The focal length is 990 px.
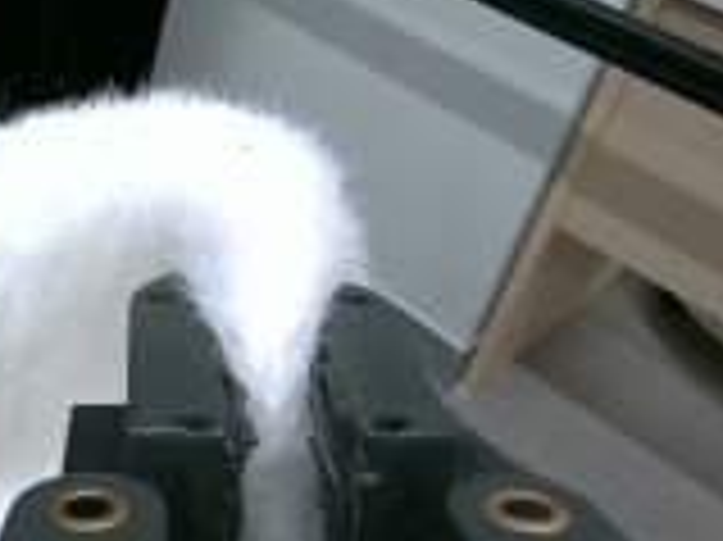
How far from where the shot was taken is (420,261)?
156.0 cm

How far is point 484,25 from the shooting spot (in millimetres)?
1365

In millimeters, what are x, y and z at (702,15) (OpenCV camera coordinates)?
(375, -288, 1218)

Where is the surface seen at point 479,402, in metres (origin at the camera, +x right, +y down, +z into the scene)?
(0.174, 0.205, 1.593)

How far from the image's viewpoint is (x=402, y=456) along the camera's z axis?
3.12 inches

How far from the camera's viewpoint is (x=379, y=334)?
0.098m

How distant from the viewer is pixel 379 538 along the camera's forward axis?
80 mm

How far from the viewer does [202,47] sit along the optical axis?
164.6cm

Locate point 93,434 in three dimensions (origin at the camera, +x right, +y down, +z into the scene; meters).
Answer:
(-0.024, 0.015, 0.086)

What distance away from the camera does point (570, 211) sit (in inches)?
56.06

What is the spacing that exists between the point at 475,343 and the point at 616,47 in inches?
26.49

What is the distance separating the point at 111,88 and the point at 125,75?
0.124ft

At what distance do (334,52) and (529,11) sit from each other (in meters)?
0.550

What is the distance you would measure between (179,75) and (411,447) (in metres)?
1.685

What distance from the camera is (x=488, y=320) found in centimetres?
153.9

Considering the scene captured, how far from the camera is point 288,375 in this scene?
0.312 feet
